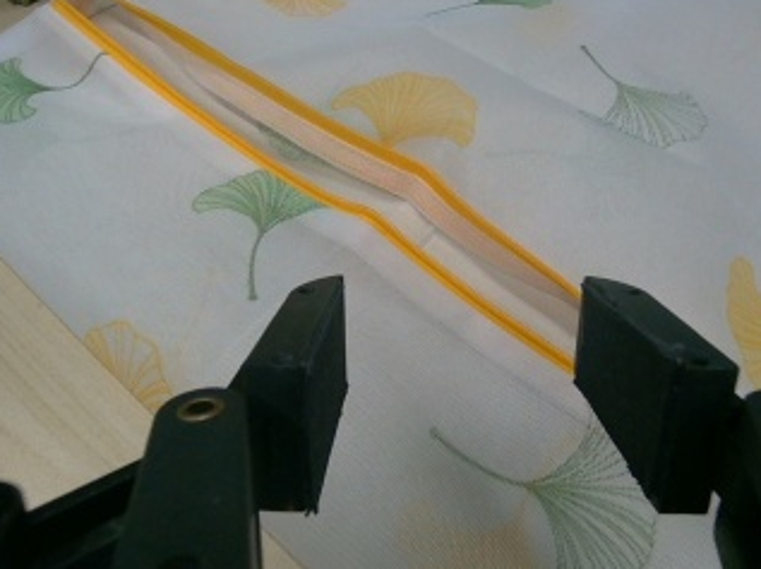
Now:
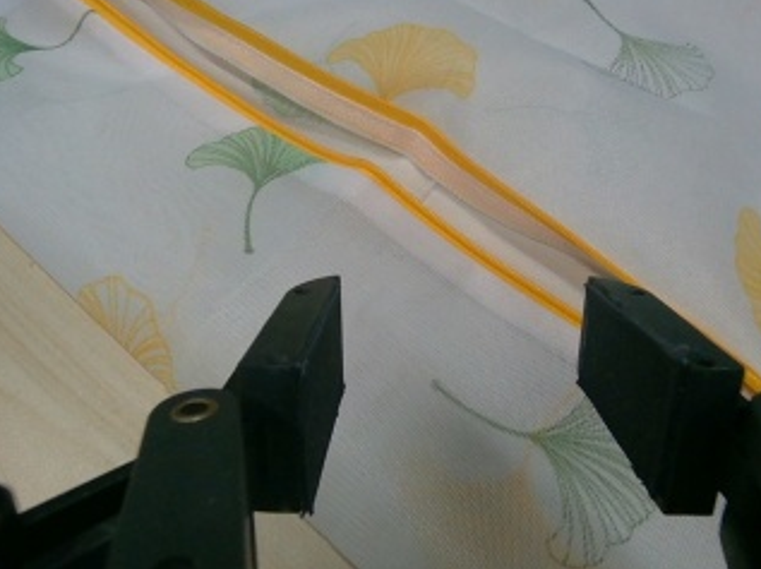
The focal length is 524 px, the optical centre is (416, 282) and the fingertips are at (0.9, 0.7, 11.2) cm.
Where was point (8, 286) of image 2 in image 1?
[17, 328]
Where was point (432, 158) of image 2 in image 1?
[432, 203]
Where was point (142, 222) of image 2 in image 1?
[149, 265]
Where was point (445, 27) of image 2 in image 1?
[446, 75]
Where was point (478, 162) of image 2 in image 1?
[476, 208]
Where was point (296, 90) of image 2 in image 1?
[300, 134]
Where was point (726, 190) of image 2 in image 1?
[718, 240]
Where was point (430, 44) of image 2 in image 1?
[432, 92]
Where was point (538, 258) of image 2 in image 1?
[535, 304]
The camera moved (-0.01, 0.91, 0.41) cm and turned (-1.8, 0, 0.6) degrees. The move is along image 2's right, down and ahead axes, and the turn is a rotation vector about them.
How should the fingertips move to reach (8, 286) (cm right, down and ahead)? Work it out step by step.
Same point in image 1: (17, 328)
Lens distortion: small
Without the rotation = (17, 328) rotated by (1.8, 0, -0.6) degrees = (18, 316)
Shift in y = 316 − 286 = 30 px
Pixels from centre = 316 − 282 = 34 px
Depth = (focal length × move down − pixels from centre × move ahead) ÷ shift = (524 × 0.91 − 34 × 0.41) ÷ 30 = (476.84 − 13.94) ÷ 30 = 462.9 ÷ 30 = 15.4 cm
Right of the camera = (x − centre x) × depth ÷ focal length = (8 − 416) × 15.4 ÷ 524 = -12.0 cm
Down from the camera = (y − centre y) × depth ÷ focal length = (286 − 282) × 15.4 ÷ 524 = 0.1 cm
From the fingertips = (right, down, depth) − fingertips = (-12.0, 0.1, 15.4) − (0.9, 0.7, 11.2) = (-12.9, -0.6, 4.2) cm
If I closed now, would that point be between the fingertips? no
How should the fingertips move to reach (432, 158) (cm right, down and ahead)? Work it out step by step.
Same point in image 1: (432, 203)
Lens distortion: small
Without the rotation = (432, 203) rotated by (1.8, 0, -0.6) degrees = (431, 186)
Shift in y = 186 − 158 = 28 px
Pixels from centre = 186 − 282 = -96 px
Depth = (focal length × move down − pixels from centre × move ahead) ÷ shift = (524 × 0.91 − (-96) × 0.41) ÷ 28 = (476.84 − (-39.36)) ÷ 28 = 516.2 ÷ 28 = 18.4 cm
Right of the camera = (x − centre x) × depth ÷ focal length = (432 − 416) × 18.4 ÷ 524 = 0.6 cm
Down from the camera = (y − centre y) × depth ÷ focal length = (158 − 282) × 18.4 ÷ 524 = -4.4 cm
From the fingertips = (right, down, depth) − fingertips = (0.6, -4.4, 18.4) − (0.9, 0.7, 11.2) = (-0.3, -5.1, 7.2) cm
If I closed now, would that point be between the fingertips? no
